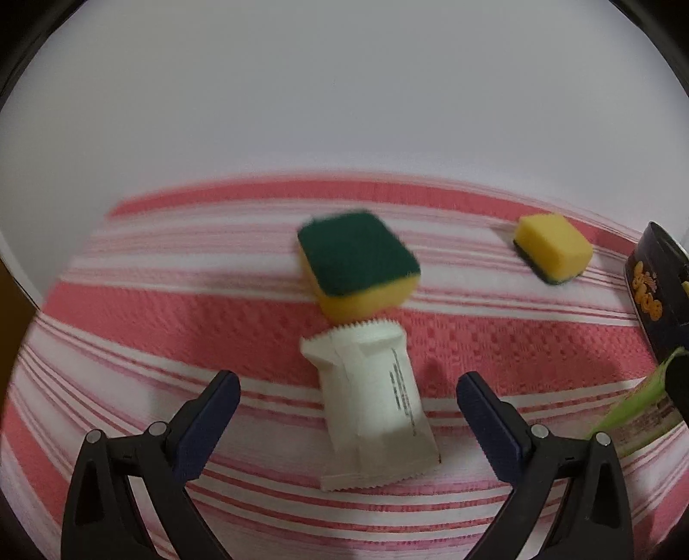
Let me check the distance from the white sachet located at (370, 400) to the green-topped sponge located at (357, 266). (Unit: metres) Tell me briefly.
Somewhere around 0.068 metres.
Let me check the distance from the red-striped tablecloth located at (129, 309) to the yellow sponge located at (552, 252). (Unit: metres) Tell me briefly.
Somewhere around 0.322 metres.
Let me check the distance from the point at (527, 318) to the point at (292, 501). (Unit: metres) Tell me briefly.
Somewhere around 0.170 metres.
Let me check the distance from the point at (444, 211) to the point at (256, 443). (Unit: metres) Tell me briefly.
Somewhere around 0.226 metres.
